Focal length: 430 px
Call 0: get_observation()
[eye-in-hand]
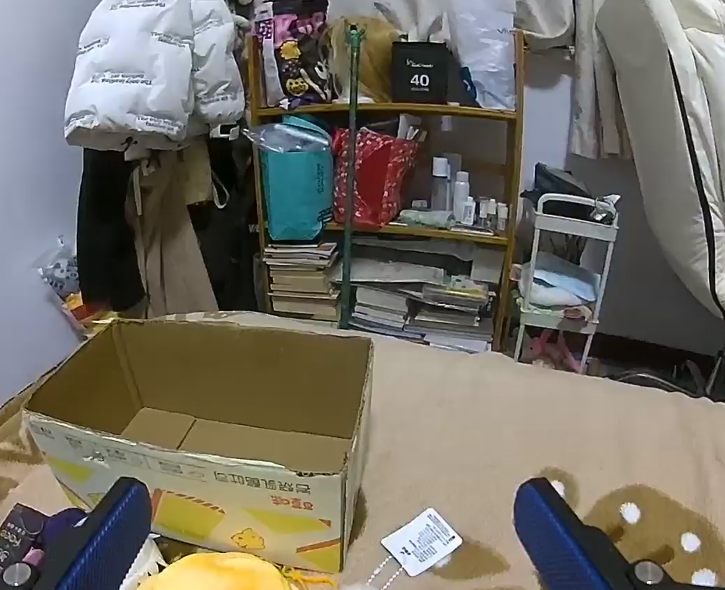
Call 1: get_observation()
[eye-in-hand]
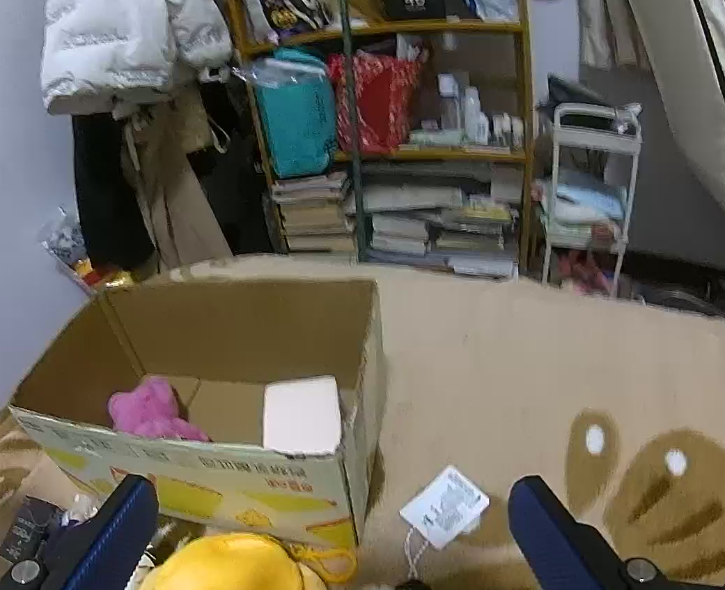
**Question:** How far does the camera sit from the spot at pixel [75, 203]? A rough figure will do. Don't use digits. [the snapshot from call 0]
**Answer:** one hundred twelve centimetres

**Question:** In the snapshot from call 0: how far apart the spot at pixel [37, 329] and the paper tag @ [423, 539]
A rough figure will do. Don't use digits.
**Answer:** one hundred twenty-nine centimetres

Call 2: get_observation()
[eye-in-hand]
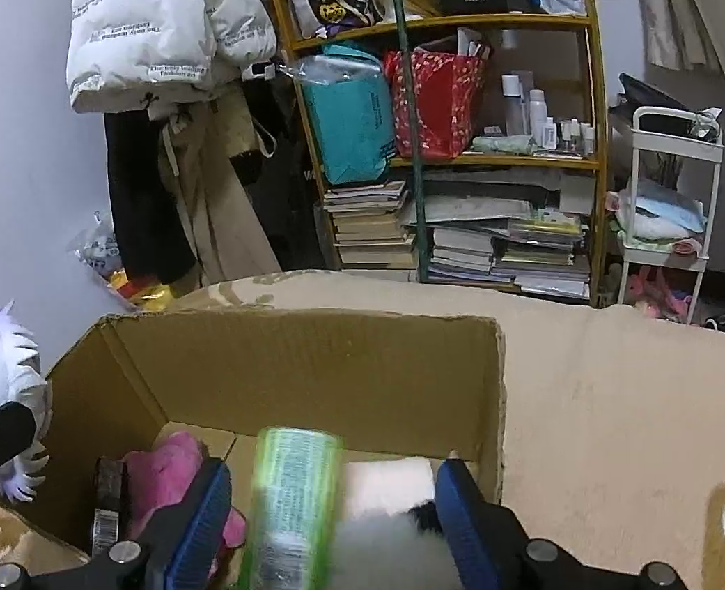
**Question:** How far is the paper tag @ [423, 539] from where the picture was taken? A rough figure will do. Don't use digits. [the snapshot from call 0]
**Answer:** twenty-eight centimetres

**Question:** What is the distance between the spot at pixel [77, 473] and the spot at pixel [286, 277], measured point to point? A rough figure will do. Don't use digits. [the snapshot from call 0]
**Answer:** ninety-eight centimetres

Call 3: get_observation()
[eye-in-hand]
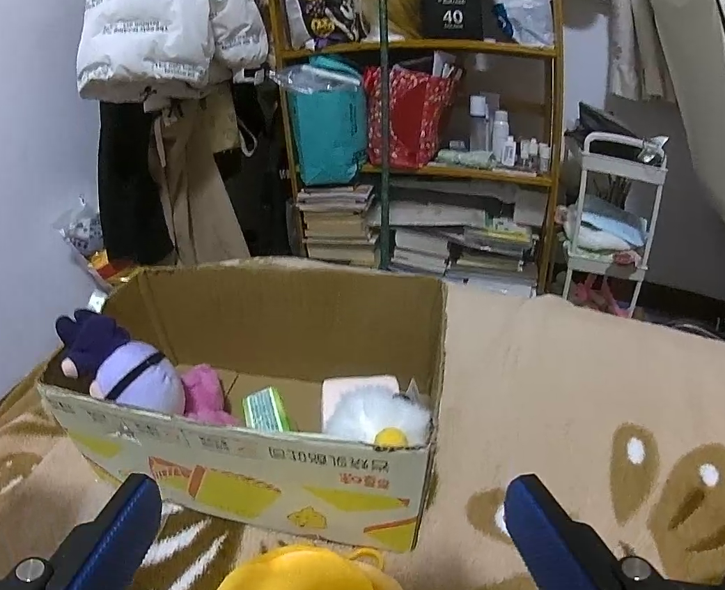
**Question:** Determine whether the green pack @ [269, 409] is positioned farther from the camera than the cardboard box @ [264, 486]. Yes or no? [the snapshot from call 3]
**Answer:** yes

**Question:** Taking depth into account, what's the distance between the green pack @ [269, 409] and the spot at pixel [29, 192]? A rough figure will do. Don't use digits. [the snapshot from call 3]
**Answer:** one hundred thirteen centimetres

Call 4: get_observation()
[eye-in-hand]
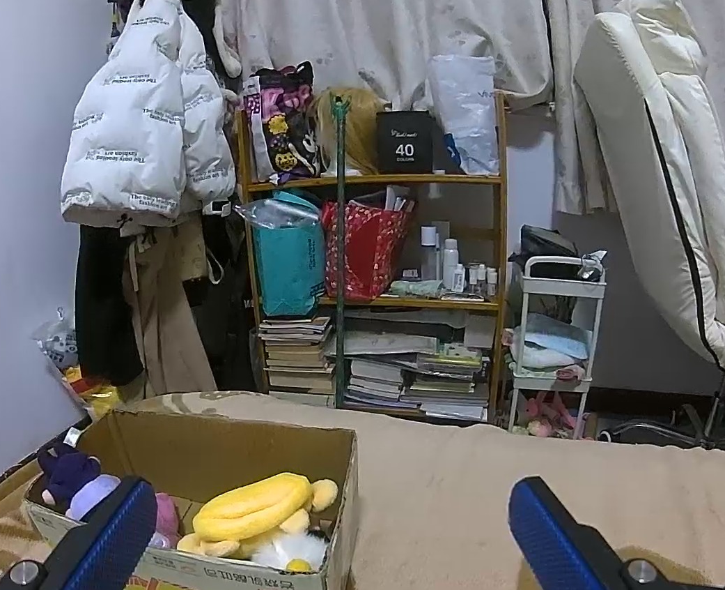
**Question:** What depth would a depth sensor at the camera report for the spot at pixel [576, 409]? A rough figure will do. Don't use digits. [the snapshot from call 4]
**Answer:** one hundred twenty-four centimetres

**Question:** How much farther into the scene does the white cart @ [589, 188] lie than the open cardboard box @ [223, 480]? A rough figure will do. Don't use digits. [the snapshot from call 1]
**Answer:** seventy-one centimetres

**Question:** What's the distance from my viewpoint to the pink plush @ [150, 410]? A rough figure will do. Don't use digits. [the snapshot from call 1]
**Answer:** thirty centimetres

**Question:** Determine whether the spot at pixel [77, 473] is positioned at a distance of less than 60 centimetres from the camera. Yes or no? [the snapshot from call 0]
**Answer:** yes

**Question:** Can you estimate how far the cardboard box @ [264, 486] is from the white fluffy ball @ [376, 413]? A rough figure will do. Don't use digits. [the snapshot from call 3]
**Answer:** seven centimetres

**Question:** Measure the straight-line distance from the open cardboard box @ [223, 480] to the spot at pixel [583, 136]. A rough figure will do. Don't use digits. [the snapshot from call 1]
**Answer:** eighty-six centimetres

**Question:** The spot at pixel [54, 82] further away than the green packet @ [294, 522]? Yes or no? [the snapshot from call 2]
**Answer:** yes

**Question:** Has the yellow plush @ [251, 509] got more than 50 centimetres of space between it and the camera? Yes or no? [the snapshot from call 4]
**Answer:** no

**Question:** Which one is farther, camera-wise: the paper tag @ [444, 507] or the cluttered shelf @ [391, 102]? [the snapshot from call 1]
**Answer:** the cluttered shelf

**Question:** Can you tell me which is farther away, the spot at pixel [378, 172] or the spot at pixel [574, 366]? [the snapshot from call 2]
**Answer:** the spot at pixel [378, 172]

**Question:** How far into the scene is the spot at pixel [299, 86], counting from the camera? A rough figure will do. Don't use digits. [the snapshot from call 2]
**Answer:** ninety-one centimetres

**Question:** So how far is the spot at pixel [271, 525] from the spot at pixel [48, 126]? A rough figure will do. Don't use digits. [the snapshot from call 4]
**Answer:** one hundred forty-one centimetres

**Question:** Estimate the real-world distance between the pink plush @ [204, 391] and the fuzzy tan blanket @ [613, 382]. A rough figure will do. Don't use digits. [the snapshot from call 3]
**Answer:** thirty-six centimetres

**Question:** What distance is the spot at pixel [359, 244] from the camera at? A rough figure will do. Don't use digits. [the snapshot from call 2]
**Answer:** one hundred ten centimetres

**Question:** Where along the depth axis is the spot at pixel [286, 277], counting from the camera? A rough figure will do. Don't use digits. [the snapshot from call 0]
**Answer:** one hundred twenty-one centimetres

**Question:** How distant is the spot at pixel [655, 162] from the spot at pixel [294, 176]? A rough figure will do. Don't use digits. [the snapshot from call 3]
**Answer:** ninety centimetres

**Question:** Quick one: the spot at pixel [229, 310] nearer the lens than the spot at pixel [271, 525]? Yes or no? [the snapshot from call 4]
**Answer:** no

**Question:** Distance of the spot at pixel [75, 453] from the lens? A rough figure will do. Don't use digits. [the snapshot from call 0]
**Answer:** twenty-three centimetres

